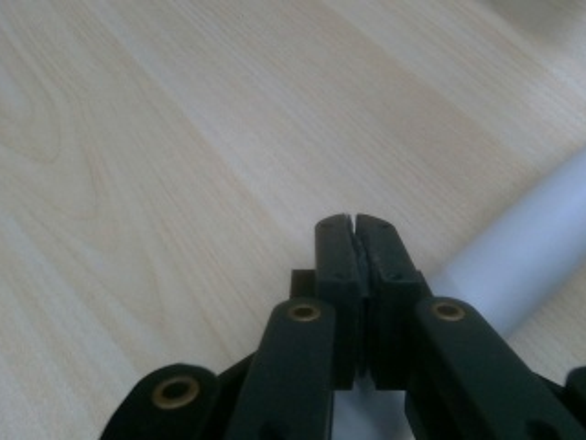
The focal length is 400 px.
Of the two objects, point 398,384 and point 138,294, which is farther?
point 138,294

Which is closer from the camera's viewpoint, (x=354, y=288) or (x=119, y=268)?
(x=354, y=288)

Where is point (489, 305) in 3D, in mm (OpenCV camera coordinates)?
(46, 20, 91)

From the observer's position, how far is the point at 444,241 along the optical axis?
128 mm

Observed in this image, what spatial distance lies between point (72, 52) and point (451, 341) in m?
0.185

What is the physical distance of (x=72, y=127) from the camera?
155 mm

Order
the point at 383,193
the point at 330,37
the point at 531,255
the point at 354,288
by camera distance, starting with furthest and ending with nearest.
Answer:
the point at 330,37, the point at 383,193, the point at 531,255, the point at 354,288

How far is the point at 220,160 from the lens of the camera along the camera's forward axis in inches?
5.73

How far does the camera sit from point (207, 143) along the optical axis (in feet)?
0.489

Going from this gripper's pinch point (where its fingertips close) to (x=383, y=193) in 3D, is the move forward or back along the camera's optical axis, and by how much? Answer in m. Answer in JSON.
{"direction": "forward", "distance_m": 0.025}

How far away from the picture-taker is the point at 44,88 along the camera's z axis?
0.539 ft

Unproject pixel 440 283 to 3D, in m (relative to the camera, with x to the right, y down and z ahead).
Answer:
(0.036, 0.015, 0.096)

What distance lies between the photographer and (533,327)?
11.5 centimetres

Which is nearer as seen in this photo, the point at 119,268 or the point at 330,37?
the point at 119,268

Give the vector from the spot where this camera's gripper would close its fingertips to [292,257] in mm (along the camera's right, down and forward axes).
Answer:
(-15, 6, 17)

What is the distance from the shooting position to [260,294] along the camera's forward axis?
12.5 cm

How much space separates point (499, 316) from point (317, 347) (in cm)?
5.3

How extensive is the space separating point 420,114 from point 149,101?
105mm

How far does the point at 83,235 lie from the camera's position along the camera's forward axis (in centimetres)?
13.6

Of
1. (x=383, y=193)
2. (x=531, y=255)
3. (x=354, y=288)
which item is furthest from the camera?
(x=383, y=193)

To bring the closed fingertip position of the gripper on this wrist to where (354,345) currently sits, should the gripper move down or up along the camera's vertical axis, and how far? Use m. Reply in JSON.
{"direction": "down", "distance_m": 0.017}

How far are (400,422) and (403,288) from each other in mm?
35

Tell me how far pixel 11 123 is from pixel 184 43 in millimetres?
74

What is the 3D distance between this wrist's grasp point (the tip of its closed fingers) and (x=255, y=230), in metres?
0.035

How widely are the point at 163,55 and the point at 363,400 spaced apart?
15.2 centimetres

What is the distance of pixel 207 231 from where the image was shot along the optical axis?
13.4 centimetres

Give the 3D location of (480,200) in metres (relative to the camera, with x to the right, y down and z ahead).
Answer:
(0.065, -0.007, 0.133)
